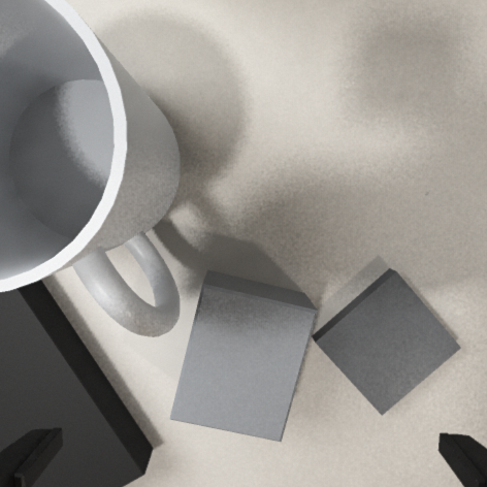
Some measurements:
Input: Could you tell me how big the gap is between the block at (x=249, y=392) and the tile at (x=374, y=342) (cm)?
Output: ~1cm
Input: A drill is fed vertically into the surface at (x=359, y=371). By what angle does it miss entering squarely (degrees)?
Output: ~0 deg
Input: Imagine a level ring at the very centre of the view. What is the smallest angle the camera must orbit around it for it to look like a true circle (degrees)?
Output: ~7 deg
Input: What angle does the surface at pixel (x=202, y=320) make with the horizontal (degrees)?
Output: ~1 deg
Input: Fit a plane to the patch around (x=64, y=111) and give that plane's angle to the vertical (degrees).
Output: ~90 deg
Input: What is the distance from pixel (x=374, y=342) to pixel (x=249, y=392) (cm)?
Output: ~7cm
